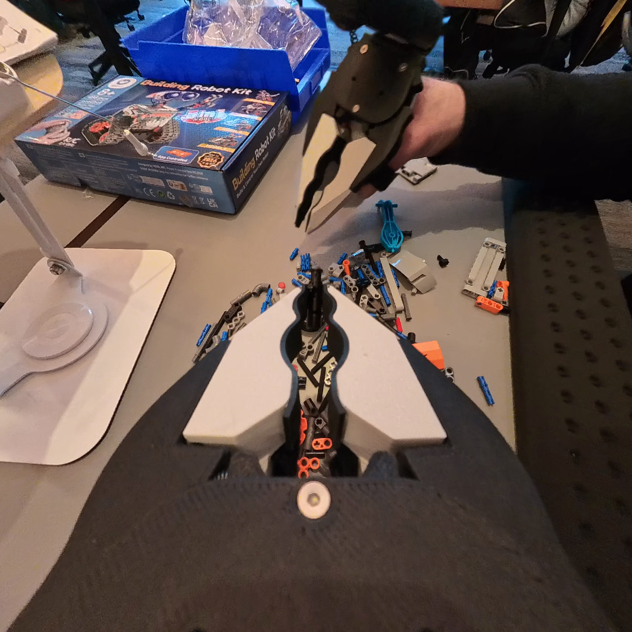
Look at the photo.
Would you say the spot at (451,95) lies more than 20 in from where the camera is?
(a) No (b) Yes
a
What is the Euclidean distance between the spot at (478,30) and the spot at (451,95)?
(a) 67 in (b) 41 in
a
Is the spot at (478,30) more distant from the camera than 110 in?
(a) No (b) Yes
a
what is distance of the spot at (93,213) to the camera
(a) 34 in (b) 22 in (c) 14 in
c
